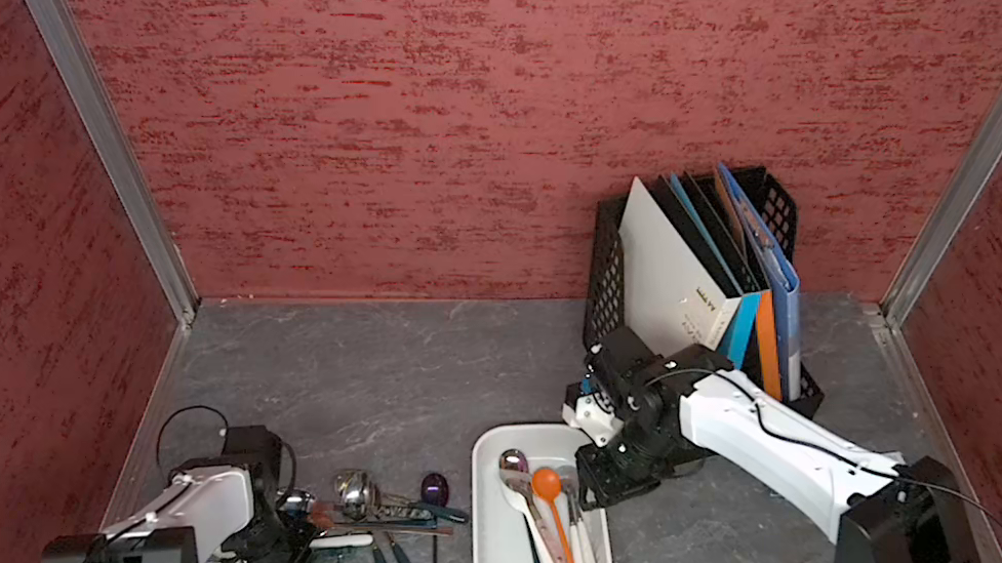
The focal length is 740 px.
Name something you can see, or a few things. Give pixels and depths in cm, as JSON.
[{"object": "dark blue handled spoon", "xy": [513, 463], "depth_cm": 101.4}, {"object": "orange spoon", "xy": [546, 483], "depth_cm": 99.5}, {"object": "black mesh file holder", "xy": [776, 194], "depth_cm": 101.5}, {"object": "blue folder", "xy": [787, 285], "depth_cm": 84.5}, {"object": "teal folder", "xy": [740, 307], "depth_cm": 82.6}]
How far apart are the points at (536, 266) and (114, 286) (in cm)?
63.0
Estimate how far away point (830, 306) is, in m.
1.242
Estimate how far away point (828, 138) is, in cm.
103.1
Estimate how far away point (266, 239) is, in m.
1.169
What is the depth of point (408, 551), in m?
0.947
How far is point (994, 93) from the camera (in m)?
0.975
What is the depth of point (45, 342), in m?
0.899
